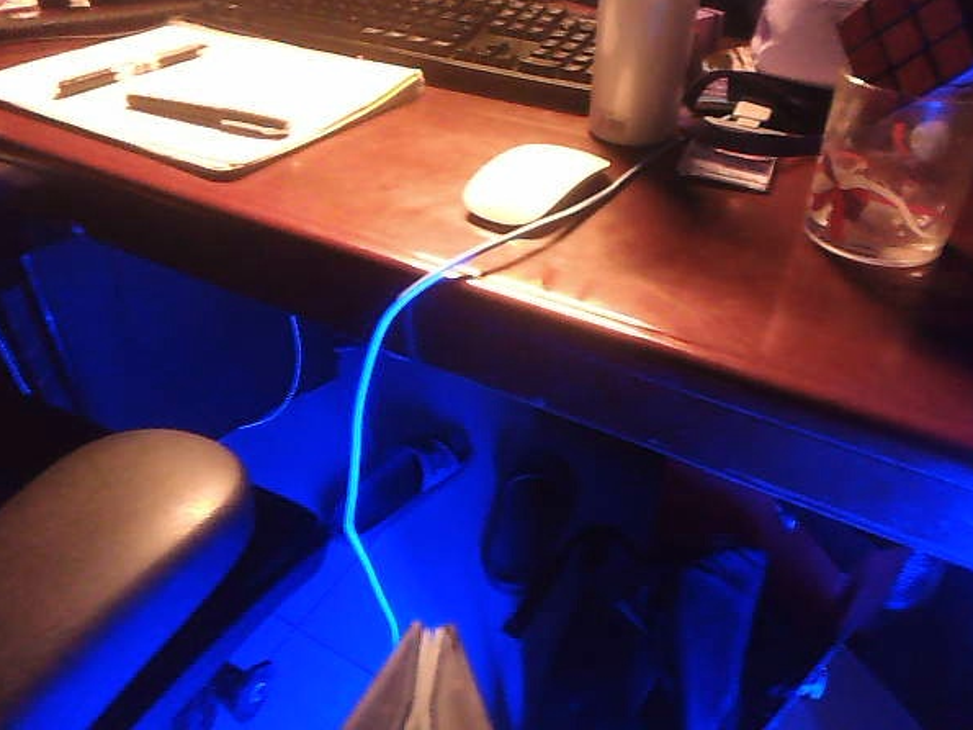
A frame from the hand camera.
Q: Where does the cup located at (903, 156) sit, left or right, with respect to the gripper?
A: Right
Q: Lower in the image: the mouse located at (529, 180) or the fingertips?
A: The fingertips
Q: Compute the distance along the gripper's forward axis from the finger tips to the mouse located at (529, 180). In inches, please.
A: 14.9 in
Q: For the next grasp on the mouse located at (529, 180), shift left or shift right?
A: Right
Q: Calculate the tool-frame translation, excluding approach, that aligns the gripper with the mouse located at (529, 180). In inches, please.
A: 0.8 in to the right / 2.2 in down
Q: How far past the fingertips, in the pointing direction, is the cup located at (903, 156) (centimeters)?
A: 30.0 cm
